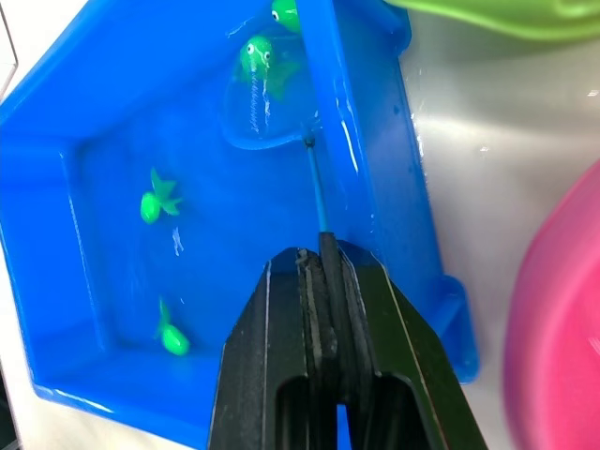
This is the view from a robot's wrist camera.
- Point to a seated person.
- No seated person in view, so I can't say.
